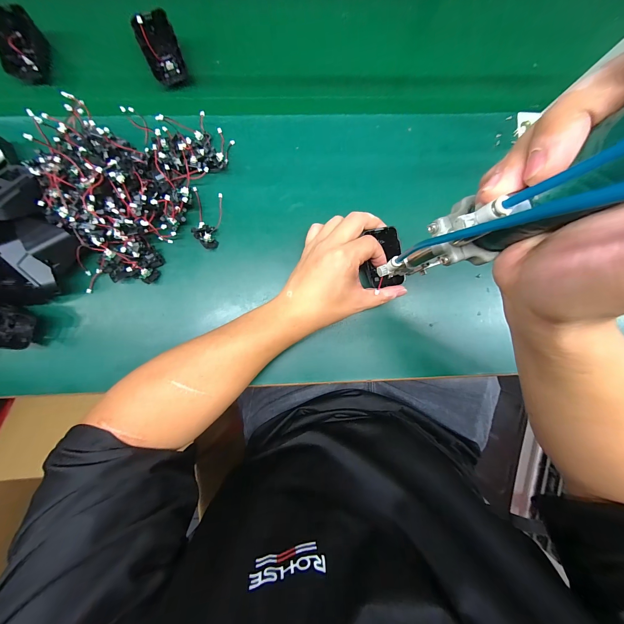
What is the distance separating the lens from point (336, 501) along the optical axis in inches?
10.87

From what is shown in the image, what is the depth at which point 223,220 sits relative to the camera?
338 mm

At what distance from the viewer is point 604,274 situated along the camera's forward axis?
0.10 m

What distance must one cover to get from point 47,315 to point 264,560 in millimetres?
358

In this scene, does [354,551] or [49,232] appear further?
[49,232]

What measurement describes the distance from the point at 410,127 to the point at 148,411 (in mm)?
444

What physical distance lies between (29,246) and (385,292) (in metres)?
0.38

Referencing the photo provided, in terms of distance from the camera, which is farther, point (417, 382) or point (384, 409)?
point (417, 382)

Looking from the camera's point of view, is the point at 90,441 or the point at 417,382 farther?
the point at 417,382

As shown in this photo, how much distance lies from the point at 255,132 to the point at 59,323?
341 mm

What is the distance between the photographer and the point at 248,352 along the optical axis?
27.4 cm

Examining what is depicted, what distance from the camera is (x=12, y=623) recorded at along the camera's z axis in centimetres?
14.9

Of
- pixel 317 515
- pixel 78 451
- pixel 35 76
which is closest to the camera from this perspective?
pixel 78 451

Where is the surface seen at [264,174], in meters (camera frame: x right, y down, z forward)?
(-0.063, -0.179, 0.348)

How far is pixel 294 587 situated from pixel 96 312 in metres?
0.36

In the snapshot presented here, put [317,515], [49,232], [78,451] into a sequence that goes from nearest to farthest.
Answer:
[78,451] < [317,515] < [49,232]

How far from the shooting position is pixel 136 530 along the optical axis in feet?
0.66

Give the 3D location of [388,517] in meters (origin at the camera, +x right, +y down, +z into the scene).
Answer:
(0.072, 0.194, 0.252)

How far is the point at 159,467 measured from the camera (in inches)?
9.78

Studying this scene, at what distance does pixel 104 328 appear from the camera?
1.095 feet

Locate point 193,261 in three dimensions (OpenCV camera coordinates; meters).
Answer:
(-0.151, -0.064, 0.340)

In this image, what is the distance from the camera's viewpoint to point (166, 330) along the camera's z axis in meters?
0.34

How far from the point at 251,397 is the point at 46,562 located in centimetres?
35.0
